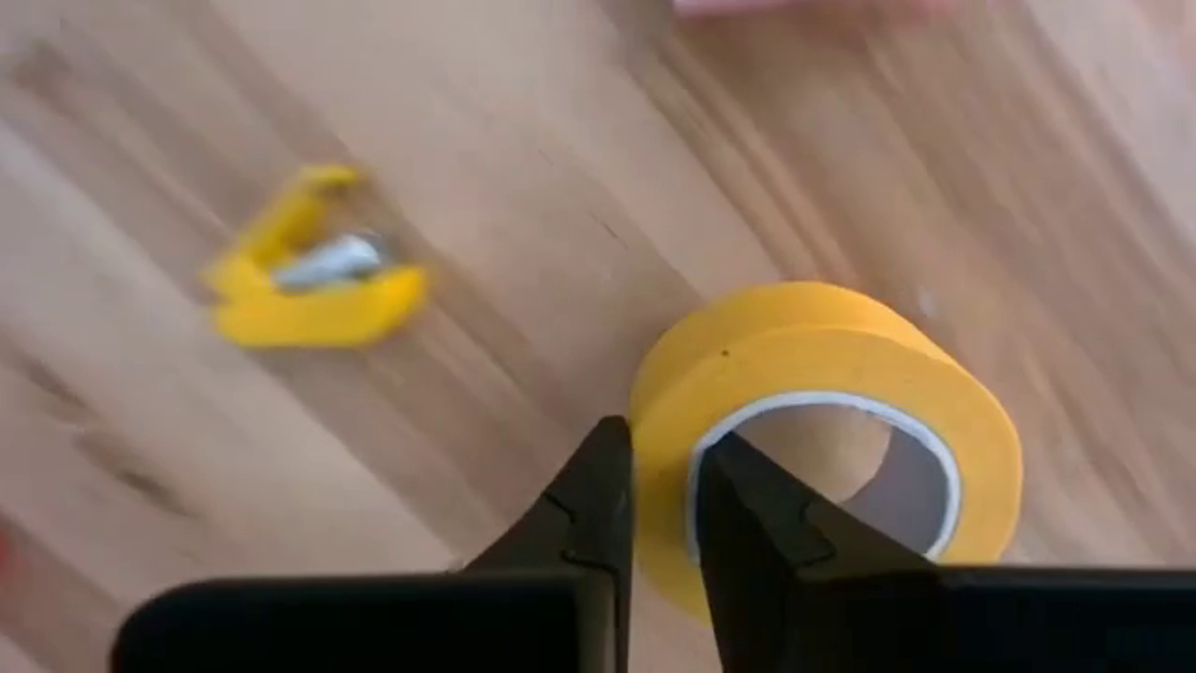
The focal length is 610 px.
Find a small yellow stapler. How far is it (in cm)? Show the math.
Pixel: (309, 296)
Endpoints: (261, 214), (352, 344)
Apparent span = √((352 - 261)² + (344 - 214)²) = 159 px
Physical span ≈ 3.4 cm
Distance = focal length × physical span / apparent span = 610 × 3.4 / 159 = 13.0 cm
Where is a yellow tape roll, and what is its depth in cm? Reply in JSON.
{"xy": [795, 344], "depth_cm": 10.1}
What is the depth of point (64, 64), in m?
0.129
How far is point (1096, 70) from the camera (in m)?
0.109
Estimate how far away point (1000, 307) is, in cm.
12.3
